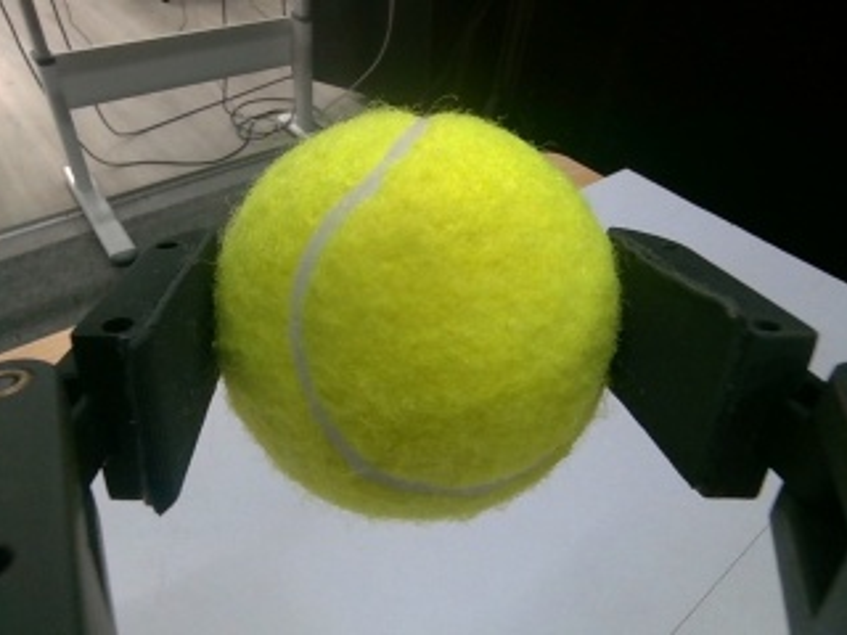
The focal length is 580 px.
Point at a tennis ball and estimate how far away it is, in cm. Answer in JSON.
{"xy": [416, 292], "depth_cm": 8.4}
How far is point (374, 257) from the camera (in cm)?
8.4
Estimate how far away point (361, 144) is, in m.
0.09
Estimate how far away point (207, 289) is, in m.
0.10
